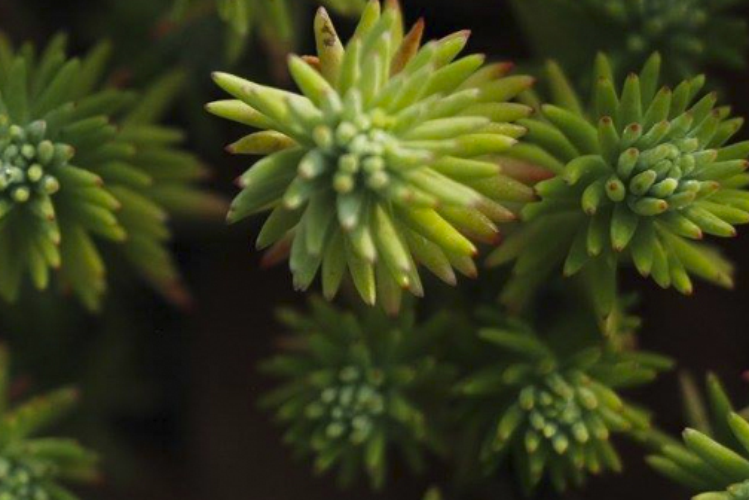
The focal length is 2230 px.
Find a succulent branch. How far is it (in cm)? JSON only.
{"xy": [629, 183], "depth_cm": 20.2}
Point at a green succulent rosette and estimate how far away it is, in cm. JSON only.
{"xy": [52, 173], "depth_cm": 21.5}
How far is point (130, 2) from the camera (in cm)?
25.8
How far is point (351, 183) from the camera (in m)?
0.190
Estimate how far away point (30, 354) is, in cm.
28.1
